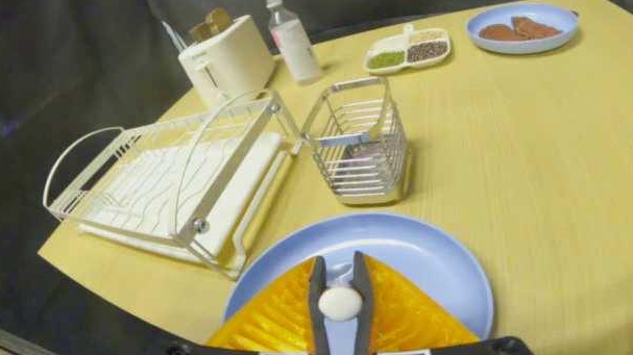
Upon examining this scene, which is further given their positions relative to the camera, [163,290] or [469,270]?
[163,290]

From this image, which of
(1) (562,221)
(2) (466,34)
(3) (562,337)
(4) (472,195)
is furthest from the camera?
(2) (466,34)

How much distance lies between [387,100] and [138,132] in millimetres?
523

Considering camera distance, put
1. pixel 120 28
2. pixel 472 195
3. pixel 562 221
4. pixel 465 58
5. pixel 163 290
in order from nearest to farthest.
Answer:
pixel 562 221
pixel 472 195
pixel 163 290
pixel 465 58
pixel 120 28

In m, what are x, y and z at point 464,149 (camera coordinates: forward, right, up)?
(0.355, 0.164, 0.032)

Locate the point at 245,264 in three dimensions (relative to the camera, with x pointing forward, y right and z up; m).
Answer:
(0.358, -0.077, -0.111)

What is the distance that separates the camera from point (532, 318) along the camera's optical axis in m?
0.201

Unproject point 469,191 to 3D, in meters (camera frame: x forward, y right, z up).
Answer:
(0.314, 0.150, -0.019)

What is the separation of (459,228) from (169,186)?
0.439 m

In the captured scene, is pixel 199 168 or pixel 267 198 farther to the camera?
pixel 199 168

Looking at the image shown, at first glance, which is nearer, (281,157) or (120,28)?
(281,157)

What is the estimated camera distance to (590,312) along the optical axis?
176 millimetres

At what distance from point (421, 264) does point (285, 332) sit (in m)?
0.201

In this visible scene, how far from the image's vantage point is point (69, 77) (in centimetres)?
74.7

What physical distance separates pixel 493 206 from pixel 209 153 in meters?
0.434

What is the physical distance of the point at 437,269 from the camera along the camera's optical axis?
261 millimetres

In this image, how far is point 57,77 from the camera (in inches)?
28.20

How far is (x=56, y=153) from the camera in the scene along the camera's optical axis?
747 millimetres

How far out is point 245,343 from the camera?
9.1cm

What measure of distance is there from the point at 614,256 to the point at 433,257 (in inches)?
6.38

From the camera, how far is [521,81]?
0.391 metres

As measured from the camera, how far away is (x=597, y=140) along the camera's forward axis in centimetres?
27.5

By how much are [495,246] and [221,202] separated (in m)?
0.319
